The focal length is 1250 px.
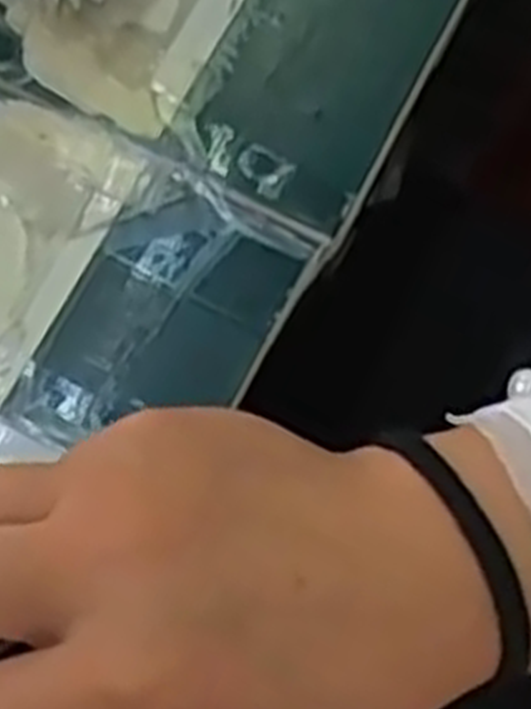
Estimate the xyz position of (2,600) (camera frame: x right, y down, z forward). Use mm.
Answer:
(-50, 47, 235)

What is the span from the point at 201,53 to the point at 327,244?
63 mm

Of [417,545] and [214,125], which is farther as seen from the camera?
[214,125]

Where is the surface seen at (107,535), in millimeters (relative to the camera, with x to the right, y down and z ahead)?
(-30, 34, 235)

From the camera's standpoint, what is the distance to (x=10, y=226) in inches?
12.41

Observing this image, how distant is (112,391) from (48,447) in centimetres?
2.1

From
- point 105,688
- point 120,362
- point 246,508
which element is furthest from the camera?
point 120,362

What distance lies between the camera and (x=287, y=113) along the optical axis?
1.090 feet

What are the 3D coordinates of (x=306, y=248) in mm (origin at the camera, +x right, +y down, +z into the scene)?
(10, -27, 322)

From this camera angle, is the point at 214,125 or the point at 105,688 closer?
the point at 105,688

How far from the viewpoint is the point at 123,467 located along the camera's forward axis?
0.814 ft

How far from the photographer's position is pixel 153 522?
238 millimetres

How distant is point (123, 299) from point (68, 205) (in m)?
0.029

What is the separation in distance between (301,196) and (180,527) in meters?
0.117

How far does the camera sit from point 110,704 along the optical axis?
0.224 metres

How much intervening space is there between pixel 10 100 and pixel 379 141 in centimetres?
9.8

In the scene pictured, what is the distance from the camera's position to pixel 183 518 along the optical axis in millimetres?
240

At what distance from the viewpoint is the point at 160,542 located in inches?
9.28

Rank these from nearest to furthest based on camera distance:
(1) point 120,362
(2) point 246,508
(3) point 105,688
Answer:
(3) point 105,688, (2) point 246,508, (1) point 120,362

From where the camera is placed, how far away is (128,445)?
253 millimetres

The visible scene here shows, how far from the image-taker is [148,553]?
23.3 cm

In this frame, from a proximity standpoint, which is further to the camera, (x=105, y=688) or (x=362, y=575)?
(x=362, y=575)

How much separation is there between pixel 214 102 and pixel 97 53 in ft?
0.113
